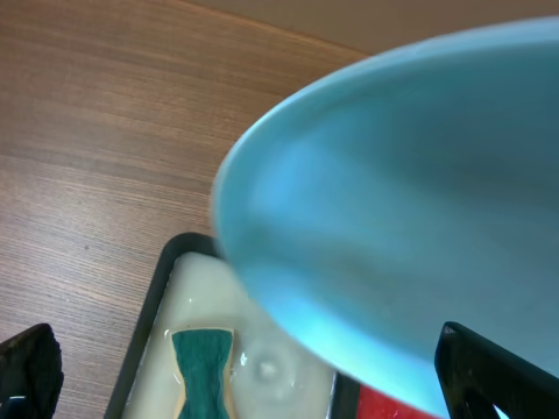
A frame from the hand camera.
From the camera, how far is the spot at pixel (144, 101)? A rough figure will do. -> 41 cm from the camera.
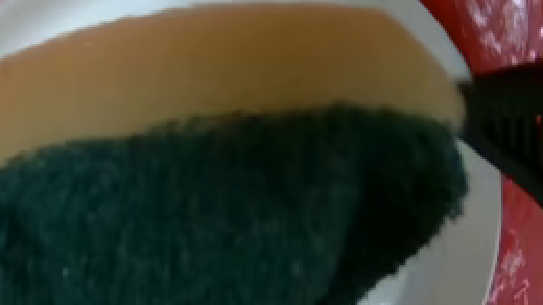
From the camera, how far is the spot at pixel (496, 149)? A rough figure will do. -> 19 cm from the camera.
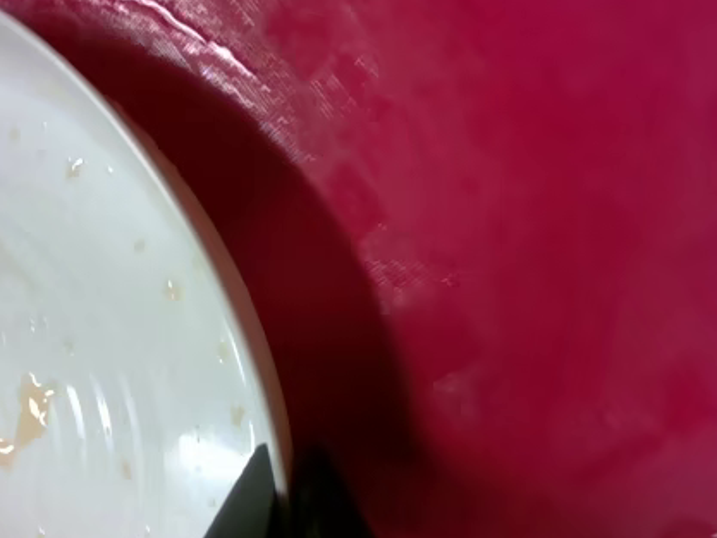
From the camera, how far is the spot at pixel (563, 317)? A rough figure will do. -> 8 cm from the camera.
